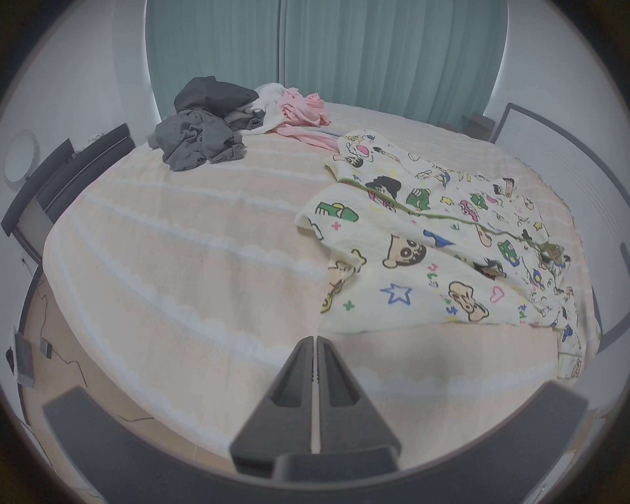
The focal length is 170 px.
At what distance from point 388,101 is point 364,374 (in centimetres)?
166.3

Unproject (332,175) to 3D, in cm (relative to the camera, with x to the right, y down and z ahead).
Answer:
(2.8, -11.9, 25.0)

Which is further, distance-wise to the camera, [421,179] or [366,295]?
[421,179]

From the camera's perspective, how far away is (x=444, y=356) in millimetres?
103

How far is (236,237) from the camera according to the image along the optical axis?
0.168 meters

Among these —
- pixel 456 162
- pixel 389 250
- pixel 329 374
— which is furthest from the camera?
pixel 456 162

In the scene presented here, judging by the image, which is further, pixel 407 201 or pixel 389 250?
pixel 407 201

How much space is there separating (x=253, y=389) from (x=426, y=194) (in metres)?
0.291

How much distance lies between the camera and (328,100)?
1091mm

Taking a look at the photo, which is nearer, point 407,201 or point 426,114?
point 407,201

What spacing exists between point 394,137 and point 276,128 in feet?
1.199

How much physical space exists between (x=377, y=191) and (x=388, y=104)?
58.03 inches

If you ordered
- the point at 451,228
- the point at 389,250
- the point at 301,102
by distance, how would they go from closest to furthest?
the point at 389,250 < the point at 451,228 < the point at 301,102

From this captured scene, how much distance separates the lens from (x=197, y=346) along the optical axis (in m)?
0.103

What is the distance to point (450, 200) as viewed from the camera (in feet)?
0.716

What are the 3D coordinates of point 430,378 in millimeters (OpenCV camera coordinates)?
(89, 97, 95)

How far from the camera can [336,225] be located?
15.2 cm

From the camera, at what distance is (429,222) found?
19.2 cm

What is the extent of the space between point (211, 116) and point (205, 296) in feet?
1.345

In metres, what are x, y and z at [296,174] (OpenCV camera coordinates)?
(-0.029, -0.121, 0.250)

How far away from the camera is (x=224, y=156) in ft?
0.889

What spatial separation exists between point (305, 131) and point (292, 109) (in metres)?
0.104

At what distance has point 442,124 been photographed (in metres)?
1.033
